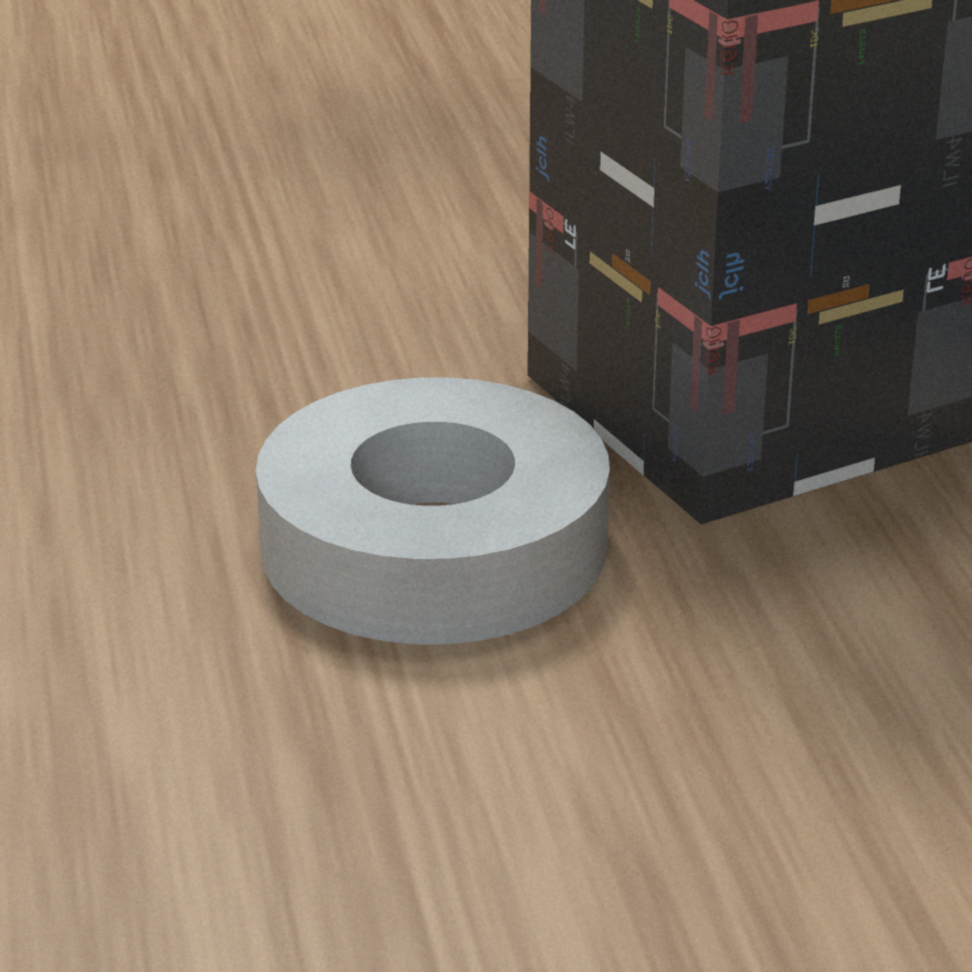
Query: What depth would a depth sensor at the camera report for the spot at <71, 135>? Answer in m. Answer in a sentence.
Result: Along the camera's viewing axis, the spot at <71, 135> is 0.659 m out.
Query: In this picture, how far from the camera is the spot at <629, 904>? Answer in m. Answer in a sentence.
Result: In this image, the depth of the spot at <629, 904> is roughly 0.394 m.
Query: For my depth test, please say which of the spot at <468, 848> and the spot at <516, 294> is the farther object. Answer in a sentence.
Result: For the spot at <468, 848> versus the spot at <516, 294>, the deeper object is the spot at <516, 294>.
Query: what is distance of the spot at <474, 107> to the camera
Answer in m. Answer in a sentence.
Result: The distance between the lens and the spot at <474, 107> is 0.676 m.
Query: So is the spot at <527, 732> further from the camera than 0.2 m, would you say? Answer yes or no.
Result: yes
Query: Tell me how far into the scene the spot at <537, 259> sits, measured from the camera. Answer in m. Answer in a sentence.
Result: In this image, the depth of the spot at <537, 259> is roughly 0.525 m.
Query: Straight-line distance, the spot at <516, 294> to the spot at <474, 107>? Answer in m. Answer in a sentence.
Result: In the real scene, the spot at <516, 294> and the spot at <474, 107> are separated by 0.114 m, point to point.
